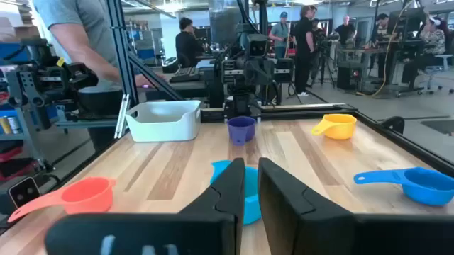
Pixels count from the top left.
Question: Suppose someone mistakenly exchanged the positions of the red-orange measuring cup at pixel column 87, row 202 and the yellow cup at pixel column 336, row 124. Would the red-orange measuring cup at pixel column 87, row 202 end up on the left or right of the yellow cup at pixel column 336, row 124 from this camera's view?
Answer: right

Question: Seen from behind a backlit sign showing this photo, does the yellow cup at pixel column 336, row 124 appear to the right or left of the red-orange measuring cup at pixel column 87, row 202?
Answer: left

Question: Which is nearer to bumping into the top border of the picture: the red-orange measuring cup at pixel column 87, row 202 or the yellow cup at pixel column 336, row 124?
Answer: the yellow cup

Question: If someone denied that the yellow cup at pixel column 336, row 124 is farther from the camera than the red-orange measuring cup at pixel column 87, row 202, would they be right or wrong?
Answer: wrong

